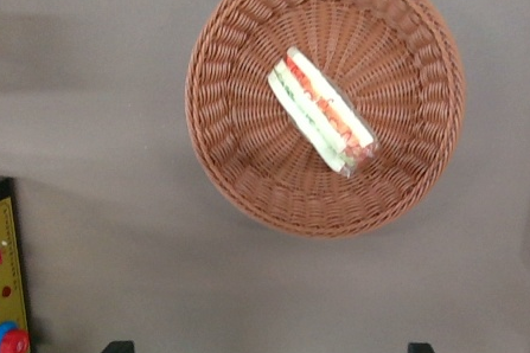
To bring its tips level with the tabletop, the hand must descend 40.6 centimeters.
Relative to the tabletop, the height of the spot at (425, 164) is 4.5 centimeters.
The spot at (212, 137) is 4.0 centimeters above the tabletop.
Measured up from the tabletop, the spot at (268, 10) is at 1.8 centimeters.
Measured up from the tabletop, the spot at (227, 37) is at 3.5 centimeters.
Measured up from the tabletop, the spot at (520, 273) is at 0.0 centimeters.
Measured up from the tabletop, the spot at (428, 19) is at 5.8 centimeters.
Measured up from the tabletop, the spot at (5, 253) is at 3.6 centimeters.
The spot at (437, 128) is 4.1 centimeters above the tabletop.
